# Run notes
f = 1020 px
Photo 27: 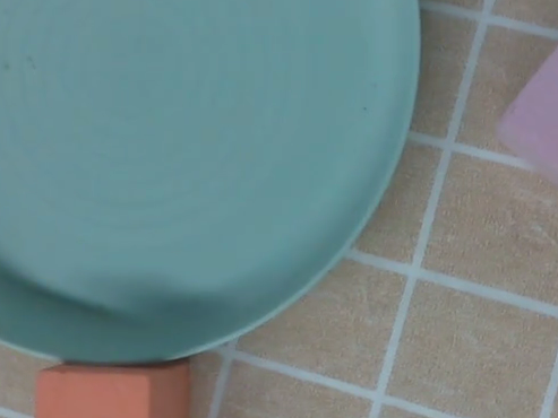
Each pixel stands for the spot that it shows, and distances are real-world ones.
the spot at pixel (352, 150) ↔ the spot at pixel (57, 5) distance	10.8 cm
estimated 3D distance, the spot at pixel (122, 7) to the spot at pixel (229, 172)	6.4 cm
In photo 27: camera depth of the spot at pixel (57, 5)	33.5 cm
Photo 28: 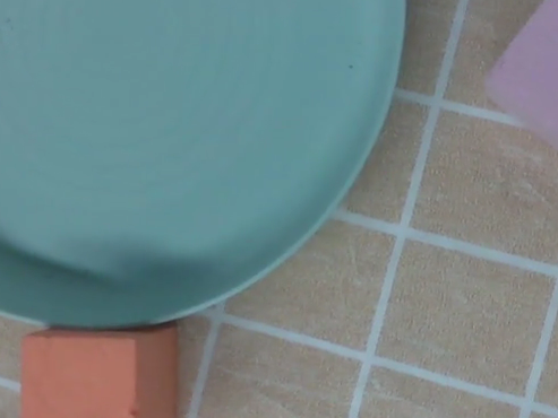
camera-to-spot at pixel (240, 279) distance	29.7 cm
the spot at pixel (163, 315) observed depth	29.8 cm
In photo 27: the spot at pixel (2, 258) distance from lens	33.4 cm
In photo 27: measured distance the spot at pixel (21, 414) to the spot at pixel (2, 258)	5.0 cm
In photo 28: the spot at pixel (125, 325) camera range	29.9 cm
